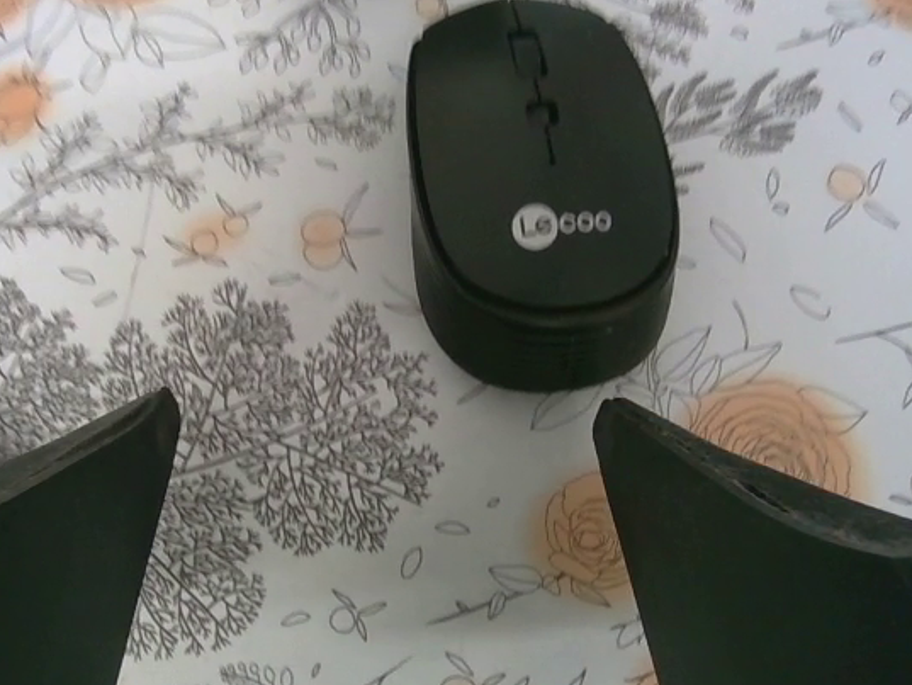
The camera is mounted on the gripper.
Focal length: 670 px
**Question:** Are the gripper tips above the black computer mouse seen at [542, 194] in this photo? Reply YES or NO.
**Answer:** NO.

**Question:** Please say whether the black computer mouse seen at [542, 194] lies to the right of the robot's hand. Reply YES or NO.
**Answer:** YES.

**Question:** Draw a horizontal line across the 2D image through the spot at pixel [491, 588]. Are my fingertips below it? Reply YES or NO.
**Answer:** NO.

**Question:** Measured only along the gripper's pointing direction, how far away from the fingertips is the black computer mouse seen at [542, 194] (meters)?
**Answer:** Estimated 0.030 m.

